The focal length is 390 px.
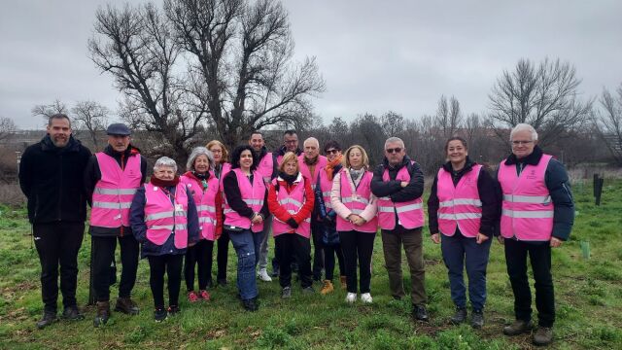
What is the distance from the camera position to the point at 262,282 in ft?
20.8

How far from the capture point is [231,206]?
5262 mm

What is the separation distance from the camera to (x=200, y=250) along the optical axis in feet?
18.8

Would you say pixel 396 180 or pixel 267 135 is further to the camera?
pixel 267 135

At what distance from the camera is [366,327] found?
4504mm

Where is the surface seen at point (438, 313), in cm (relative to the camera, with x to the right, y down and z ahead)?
(160, 173, 493)

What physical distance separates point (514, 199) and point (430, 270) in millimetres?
3363

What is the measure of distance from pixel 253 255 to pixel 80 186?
7.76ft

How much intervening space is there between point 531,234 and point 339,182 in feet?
7.65

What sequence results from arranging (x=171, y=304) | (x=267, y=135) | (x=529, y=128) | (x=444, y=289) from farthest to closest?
(x=267, y=135) > (x=444, y=289) > (x=171, y=304) > (x=529, y=128)

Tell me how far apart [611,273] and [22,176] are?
29.9 ft

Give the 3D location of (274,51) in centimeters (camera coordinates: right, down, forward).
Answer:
(-263, -895, 2847)

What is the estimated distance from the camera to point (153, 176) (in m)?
4.82

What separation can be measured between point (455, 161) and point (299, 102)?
2389 centimetres

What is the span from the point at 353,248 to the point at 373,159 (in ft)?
94.2

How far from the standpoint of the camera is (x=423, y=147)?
1460 inches

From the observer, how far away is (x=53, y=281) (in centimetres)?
498

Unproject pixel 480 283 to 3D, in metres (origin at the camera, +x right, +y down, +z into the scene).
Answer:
(1.93, 1.23, 4.48)

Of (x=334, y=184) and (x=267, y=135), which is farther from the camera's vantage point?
(x=267, y=135)

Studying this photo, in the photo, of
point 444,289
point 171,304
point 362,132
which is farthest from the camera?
point 362,132

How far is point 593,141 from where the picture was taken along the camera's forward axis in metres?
46.9

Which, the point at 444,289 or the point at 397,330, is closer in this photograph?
the point at 397,330

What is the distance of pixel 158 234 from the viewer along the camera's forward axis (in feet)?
15.5
